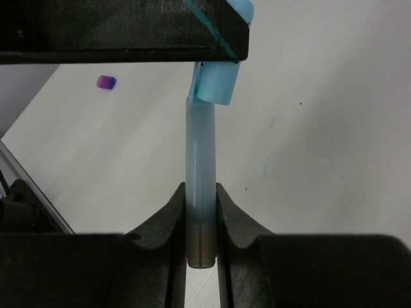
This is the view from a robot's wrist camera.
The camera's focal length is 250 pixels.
The estimated distance from the stubby pale-blue highlighter at (x=200, y=148) to pixel (x=337, y=19) is 15 inches.
The depth of the stubby pale-blue highlighter at (x=200, y=148) is 5 inches.
Of pixel (x=396, y=213) and pixel (x=339, y=69), the more remote from the camera is pixel (x=339, y=69).
For pixel (x=255, y=29) versus pixel (x=344, y=94), the deeper object is pixel (x=255, y=29).
